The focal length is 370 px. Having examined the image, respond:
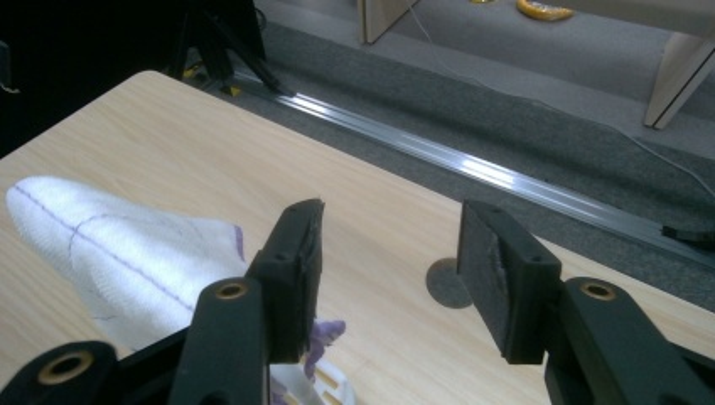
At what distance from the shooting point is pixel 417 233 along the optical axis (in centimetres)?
36.5

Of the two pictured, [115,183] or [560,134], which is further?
[560,134]

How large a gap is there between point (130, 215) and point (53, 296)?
0.944 feet

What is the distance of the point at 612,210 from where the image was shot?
1078 millimetres

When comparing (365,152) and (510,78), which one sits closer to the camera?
(365,152)

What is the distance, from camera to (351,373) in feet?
0.960

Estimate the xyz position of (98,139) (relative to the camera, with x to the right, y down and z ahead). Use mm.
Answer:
(-336, -82, 473)

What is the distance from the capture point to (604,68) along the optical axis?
1487 millimetres

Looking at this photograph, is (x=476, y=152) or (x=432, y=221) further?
(x=476, y=152)

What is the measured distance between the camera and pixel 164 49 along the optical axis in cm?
131.1

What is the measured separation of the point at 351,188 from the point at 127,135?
12.20 inches

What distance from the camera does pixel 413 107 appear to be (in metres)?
1.412

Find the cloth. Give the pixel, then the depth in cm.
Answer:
(117,248), 13.7 cm

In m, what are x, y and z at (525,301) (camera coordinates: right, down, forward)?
(0.033, 0.019, 0.072)

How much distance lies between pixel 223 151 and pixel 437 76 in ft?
4.122

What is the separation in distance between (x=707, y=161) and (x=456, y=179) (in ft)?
2.653

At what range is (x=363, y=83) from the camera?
151.1cm

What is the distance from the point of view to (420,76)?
151.2 cm
